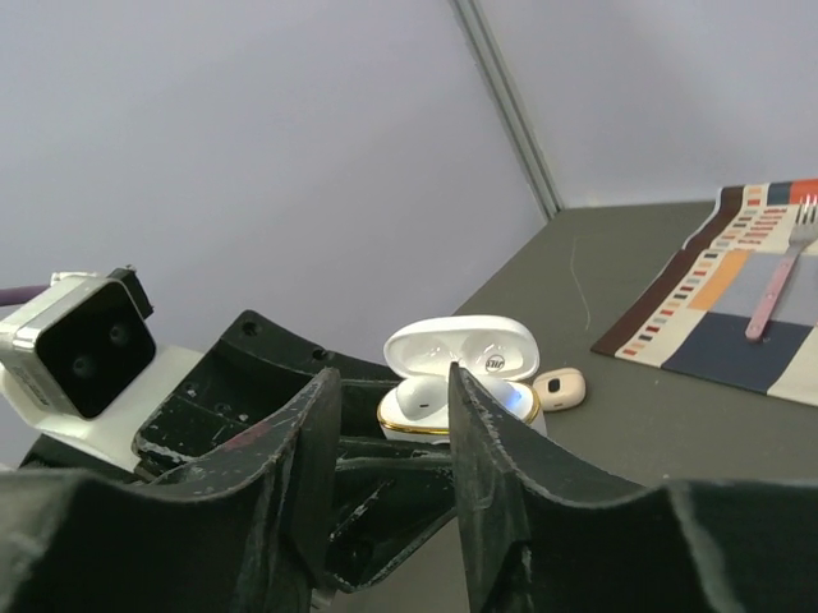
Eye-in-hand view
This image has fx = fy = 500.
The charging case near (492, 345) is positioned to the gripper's right.
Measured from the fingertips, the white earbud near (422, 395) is 17 mm away.
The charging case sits 159 mm from the camera.
